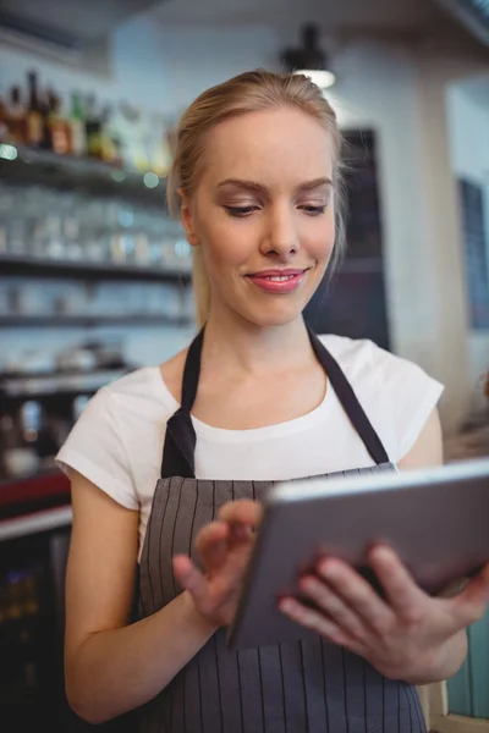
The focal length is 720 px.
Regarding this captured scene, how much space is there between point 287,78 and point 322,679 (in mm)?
846

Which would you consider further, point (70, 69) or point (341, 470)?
point (70, 69)

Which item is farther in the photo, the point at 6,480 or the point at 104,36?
the point at 104,36

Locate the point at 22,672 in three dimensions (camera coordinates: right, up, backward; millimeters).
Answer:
(-774, -1068, -2504)

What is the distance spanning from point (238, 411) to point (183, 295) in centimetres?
303

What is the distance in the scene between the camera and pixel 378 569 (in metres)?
0.62

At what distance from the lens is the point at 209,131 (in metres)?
1.02

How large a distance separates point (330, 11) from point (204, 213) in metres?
4.03

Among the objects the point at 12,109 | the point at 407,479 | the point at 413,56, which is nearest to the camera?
the point at 407,479

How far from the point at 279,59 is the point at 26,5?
79.7 inches

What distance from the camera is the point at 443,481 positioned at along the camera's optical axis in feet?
1.90

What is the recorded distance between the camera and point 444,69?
4898 mm

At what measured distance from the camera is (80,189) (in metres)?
3.40

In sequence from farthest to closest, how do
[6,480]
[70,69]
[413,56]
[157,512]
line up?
[413,56] → [70,69] → [6,480] → [157,512]

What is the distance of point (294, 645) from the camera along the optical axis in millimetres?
932

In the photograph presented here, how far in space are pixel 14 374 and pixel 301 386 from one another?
7.22ft

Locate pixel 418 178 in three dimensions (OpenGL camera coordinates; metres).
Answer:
(1.21, 1.31, -5.00)

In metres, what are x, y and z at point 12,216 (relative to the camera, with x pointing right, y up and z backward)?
(-1.00, 0.65, -3.10)

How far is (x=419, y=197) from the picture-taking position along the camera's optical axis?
16.3 ft

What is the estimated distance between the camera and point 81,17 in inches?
126

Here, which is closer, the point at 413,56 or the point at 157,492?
the point at 157,492

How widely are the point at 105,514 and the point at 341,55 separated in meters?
4.50

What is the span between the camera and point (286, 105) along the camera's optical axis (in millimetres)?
1007
